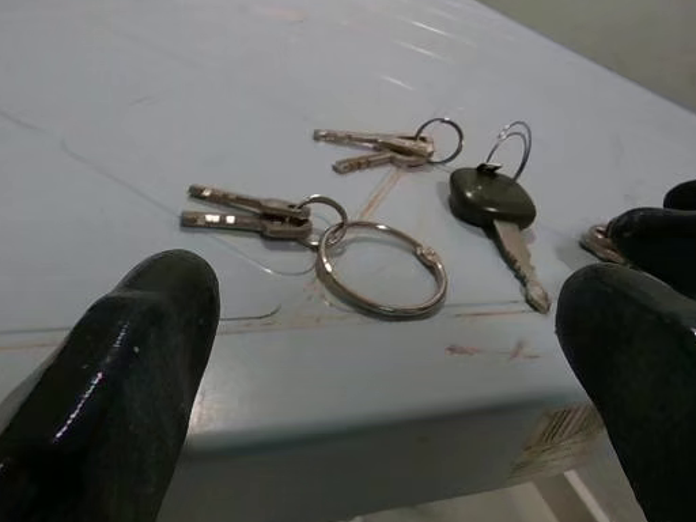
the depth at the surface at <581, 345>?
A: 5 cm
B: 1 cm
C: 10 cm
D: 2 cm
C
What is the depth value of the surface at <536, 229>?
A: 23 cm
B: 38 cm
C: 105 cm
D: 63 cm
A
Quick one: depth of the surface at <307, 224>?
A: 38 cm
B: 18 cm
B
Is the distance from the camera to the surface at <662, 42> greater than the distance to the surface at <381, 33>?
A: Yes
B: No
A
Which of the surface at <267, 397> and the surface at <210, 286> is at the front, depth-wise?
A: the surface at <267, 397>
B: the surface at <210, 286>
B
